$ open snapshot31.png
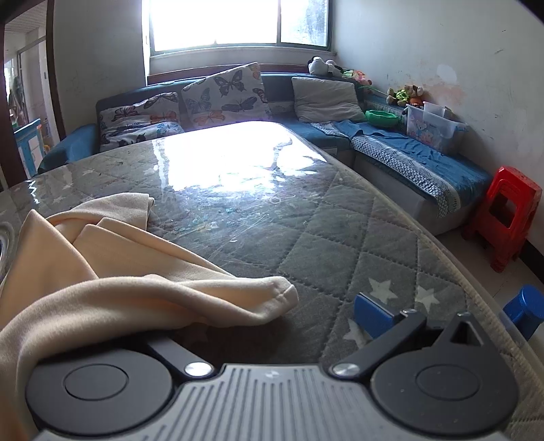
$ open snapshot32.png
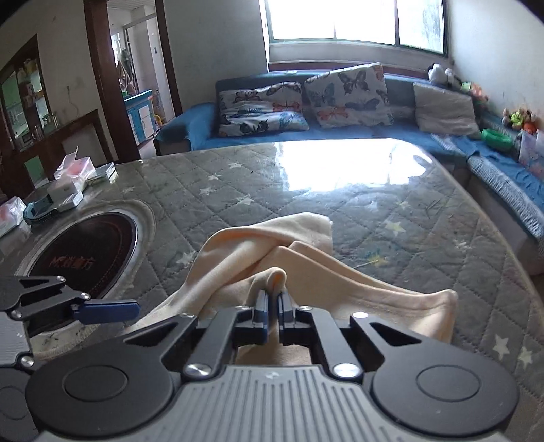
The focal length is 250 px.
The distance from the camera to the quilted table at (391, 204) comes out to 0.30 metres.
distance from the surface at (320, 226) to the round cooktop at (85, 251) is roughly 0.33 metres
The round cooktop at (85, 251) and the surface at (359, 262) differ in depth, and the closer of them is the surface at (359, 262).
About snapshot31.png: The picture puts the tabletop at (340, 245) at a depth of 0.20 metres.
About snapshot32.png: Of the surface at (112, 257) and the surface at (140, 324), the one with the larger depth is the surface at (112, 257).
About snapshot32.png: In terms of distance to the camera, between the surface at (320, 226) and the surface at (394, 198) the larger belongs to the surface at (394, 198).
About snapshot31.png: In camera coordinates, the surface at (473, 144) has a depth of 1.30 metres.
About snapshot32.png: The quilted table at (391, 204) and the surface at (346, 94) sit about 1.63 metres from each other.
